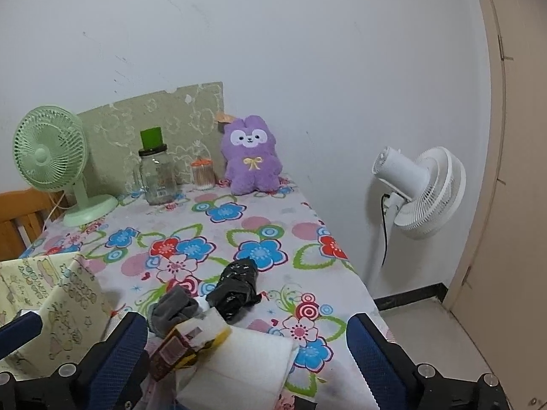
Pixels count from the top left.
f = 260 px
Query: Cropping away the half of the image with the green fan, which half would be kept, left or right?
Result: right
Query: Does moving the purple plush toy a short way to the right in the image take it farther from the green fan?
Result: yes
